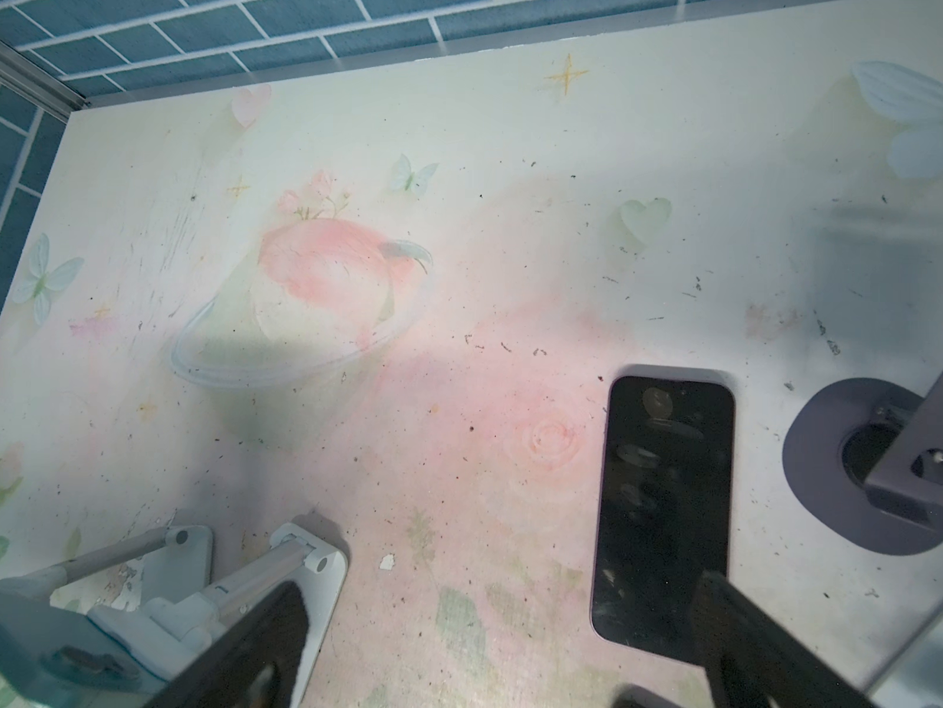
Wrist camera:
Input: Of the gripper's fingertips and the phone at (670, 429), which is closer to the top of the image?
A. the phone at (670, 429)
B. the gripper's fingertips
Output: A.
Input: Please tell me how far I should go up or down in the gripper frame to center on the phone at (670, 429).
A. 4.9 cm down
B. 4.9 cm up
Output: A.
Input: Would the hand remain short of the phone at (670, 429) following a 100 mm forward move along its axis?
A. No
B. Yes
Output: B.
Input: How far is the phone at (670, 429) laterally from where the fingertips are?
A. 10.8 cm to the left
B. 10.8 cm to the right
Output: B.
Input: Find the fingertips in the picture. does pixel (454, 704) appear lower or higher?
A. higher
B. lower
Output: B.
